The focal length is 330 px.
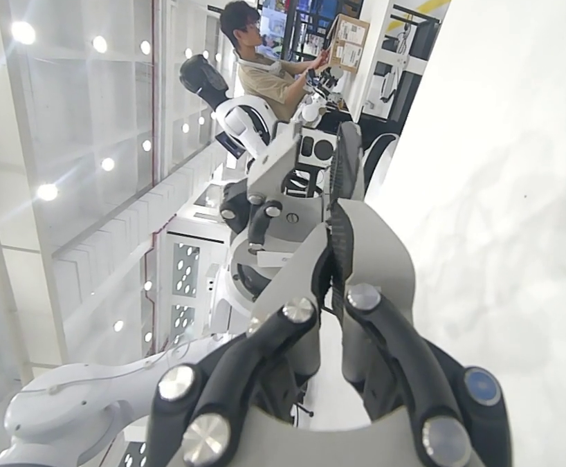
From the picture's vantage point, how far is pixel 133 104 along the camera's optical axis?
5439 mm

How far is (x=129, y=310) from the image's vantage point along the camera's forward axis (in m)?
5.919

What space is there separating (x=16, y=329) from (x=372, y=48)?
4731mm

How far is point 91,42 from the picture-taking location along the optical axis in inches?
178.20

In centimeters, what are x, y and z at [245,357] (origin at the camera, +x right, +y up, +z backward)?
(-0.8, -3.0, -7.9)

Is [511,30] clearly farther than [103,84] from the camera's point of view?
No

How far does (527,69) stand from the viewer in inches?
9.13

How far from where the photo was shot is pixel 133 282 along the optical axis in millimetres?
5935

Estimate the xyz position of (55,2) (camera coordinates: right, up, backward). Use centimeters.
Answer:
(-252.7, 265.1, -398.4)

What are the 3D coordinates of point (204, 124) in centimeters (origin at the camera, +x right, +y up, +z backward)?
(-145.4, 220.4, -655.5)

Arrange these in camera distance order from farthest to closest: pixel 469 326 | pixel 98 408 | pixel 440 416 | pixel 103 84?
pixel 103 84 > pixel 98 408 > pixel 469 326 > pixel 440 416

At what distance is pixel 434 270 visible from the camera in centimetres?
32.8

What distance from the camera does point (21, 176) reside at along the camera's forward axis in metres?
3.542

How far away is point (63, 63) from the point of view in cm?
423.1

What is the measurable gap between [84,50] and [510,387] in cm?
559.0

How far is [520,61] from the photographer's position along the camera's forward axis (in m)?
0.242

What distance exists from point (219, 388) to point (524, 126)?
0.951 ft

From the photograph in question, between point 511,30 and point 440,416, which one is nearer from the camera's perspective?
point 440,416

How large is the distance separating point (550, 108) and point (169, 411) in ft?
0.955

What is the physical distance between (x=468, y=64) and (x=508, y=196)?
198mm

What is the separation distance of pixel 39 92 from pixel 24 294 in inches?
90.14

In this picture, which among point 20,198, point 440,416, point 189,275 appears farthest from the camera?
point 189,275

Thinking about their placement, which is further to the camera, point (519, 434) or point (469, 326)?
point (469, 326)
